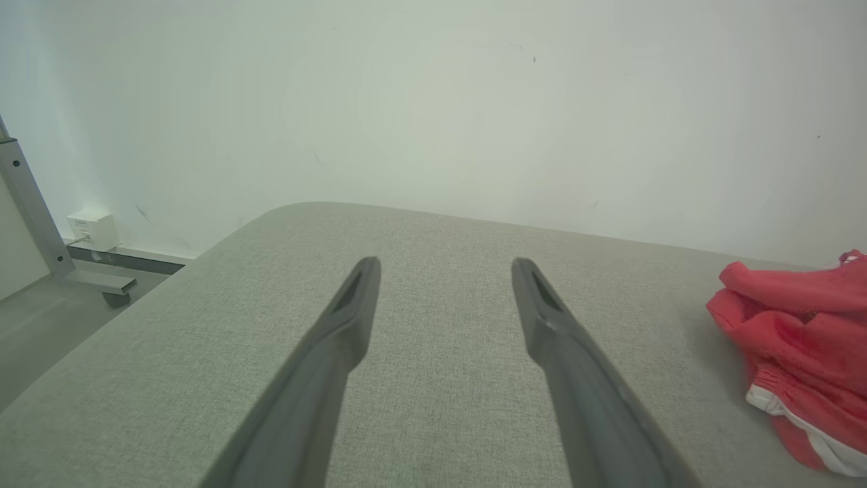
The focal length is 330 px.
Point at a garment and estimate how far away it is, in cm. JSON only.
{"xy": [790, 314], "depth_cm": 22.4}
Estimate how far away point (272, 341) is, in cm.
26.4
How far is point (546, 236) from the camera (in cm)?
47.3
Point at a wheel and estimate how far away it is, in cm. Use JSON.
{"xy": [116, 300], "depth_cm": 72.2}
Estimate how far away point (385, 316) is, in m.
0.29
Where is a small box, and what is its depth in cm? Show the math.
Pixel: (91, 222)
Opposite edges: (89, 210), (98, 250)
Span in the image = sqrt((98 - 89)^2 + (250 - 210)^2) = 41 px
Real span: about 10.3 cm
Distance from the camera = focal length * real span / span in the image = 330 * 10.3 / 41 = 82.9 cm
